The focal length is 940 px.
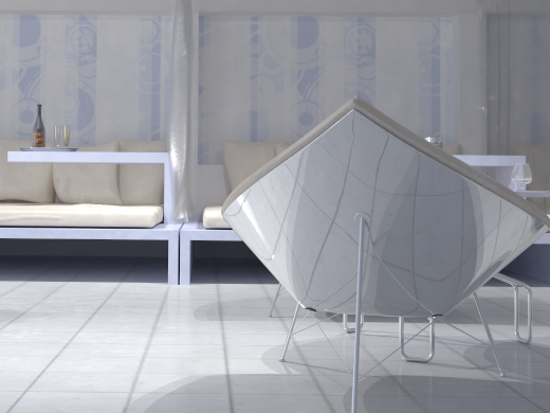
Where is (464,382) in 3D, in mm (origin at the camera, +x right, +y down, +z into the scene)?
(525, 488, 2716)

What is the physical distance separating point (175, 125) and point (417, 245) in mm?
3040

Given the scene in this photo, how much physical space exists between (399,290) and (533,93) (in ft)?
13.1

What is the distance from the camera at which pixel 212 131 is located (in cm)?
734

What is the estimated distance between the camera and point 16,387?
2.50 meters

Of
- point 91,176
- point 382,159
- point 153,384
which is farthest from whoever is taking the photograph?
point 91,176

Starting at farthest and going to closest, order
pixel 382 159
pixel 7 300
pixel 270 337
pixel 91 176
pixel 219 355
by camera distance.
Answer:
pixel 91 176 → pixel 7 300 → pixel 270 337 → pixel 219 355 → pixel 382 159

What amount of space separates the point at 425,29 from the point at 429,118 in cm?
70

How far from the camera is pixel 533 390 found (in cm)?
264

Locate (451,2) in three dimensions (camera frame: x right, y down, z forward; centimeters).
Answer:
(135, -156, 726)

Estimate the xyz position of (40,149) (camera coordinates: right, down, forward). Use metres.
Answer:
(-1.51, -0.36, 5.95)

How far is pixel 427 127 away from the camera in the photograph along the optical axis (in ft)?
24.5

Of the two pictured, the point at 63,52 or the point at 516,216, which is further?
the point at 63,52

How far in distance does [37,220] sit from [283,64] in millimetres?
2920

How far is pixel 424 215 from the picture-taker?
2329 mm

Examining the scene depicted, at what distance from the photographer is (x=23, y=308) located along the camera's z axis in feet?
13.3

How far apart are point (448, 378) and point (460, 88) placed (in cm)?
480

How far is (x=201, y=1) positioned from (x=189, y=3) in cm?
167

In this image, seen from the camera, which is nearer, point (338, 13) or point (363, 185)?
point (363, 185)

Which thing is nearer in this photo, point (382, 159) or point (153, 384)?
point (382, 159)

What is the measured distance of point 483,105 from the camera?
709 centimetres

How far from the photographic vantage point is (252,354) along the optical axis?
10.1 ft

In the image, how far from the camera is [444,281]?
7.98 feet
